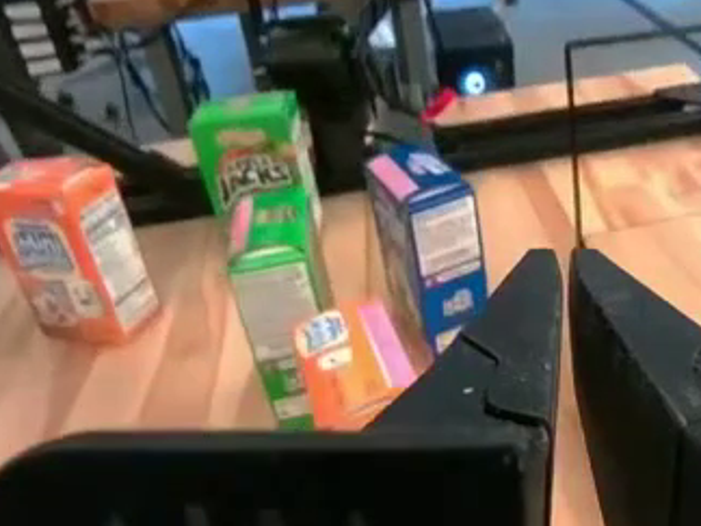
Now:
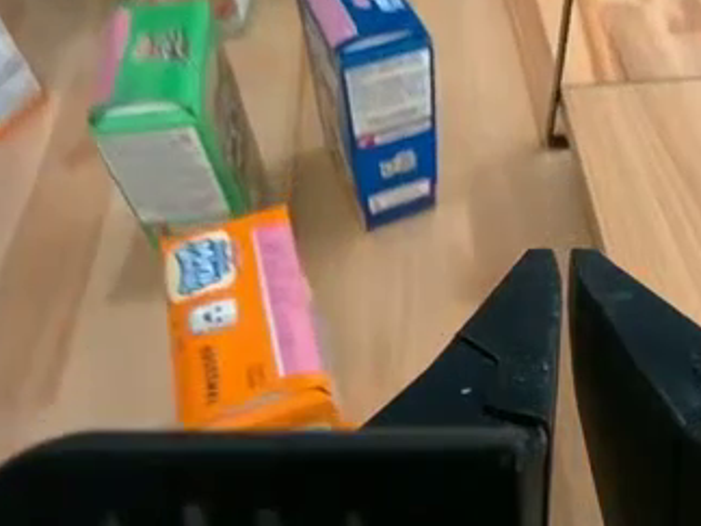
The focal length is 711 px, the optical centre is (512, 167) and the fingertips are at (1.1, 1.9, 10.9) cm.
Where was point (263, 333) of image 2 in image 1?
[373, 363]
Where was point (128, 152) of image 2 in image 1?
[253, 288]
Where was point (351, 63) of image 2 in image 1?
[416, 211]
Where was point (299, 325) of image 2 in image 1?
[399, 360]
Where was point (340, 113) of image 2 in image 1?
[409, 262]
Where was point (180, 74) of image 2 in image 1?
[292, 227]
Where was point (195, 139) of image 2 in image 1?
[304, 274]
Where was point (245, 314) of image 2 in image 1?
[358, 354]
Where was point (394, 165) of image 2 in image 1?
[454, 303]
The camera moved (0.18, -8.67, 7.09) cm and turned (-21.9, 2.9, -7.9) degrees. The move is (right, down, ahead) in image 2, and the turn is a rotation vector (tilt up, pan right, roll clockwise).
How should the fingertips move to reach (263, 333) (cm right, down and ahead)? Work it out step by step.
Same point in image 1: (373, 363)
Lens distortion: small
With the camera's turn undone = (373, 363) rotated by (21.9, -2.9, 7.9) degrees = (332, 64)
Shift in y = 64 - 333 = -269 px
Pixels from centre = 64 - 167 = -103 px
Depth = (focal length × move down - pixels from centre × move ahead) / shift = (711 × (-8.67) - (-103) × 7.09) / (-269) = (-6164.37 - (-730.27)) / (-269) = -5434.1 / (-269) = 20.2 cm
Right of the camera = (x - centre x) × depth / focal length = (263 - 512) × 20.2 / 711 = -7.1 cm
Down from the camera = (y - centre y) × depth / focal length = (333 - 167) × 20.2 / 711 = 4.7 cm
From the fingertips = (right, down, depth) - fingertips = (-7.1, 4.7, 20.2) - (1.1, 1.9, 10.9) = (-8.2, 2.8, 9.3) cm
Between the fingers? no
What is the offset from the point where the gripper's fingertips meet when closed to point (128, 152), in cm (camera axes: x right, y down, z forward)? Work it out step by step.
Same point in image 1: (253, 288)
Lens distortion: small
With the camera's turn undone = (253, 288) rotated by (21.9, -2.9, 7.9) degrees = (210, -28)
Shift in y = -28 - 152 = -180 px
Pixels from centre = -28 - 167 = -195 px
Depth = (focal length × move down - pixels from centre × move ahead) / shift = (711 × (-8.67) - (-195) × 7.09) / (-180) = (-6164.37 - (-1382.55)) / (-180) = -4781.82 / (-180) = 26.6 cm
Right of the camera = (x - centre x) × depth / focal length = (128 - 512) × 26.6 / 711 = -14.4 cm
Down from the camera = (y - centre y) × depth / focal length = (152 - 167) × 26.6 / 711 = -0.6 cm
From the fingertips = (right, down, depth) - fingertips = (-14.4, -0.6, 26.6) - (1.1, 1.9, 10.9) = (-15.5, -2.5, 15.7) cm
Between the fingers? no
